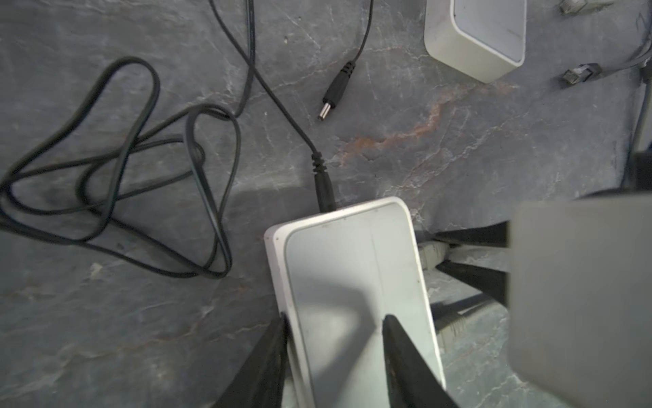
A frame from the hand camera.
[request] If the gripper closed right now aiming at the plug at (587,71), on which side of the plug at (587,71), from the camera's view, would the gripper close, right or left?
(1) right (2) left
[reply] 2
[request] If the robot visits the plug at (587,71) first and then the black power lead at (333,94), which way does it travel between them, left or right?
(1) left (2) right
[reply] 1
[request] Suppose a sound pulse were emitted from the camera. Which would it hit later, the black power lead at (333,94) or the plug at (587,71)?
(1) the black power lead (2) the plug
[reply] 2
[request] If the camera may only move in a straight line, which of the black power lead at (333,94) or the plug at (587,71) is the longer trip to bump?
(1) the plug (2) the black power lead
[reply] 1
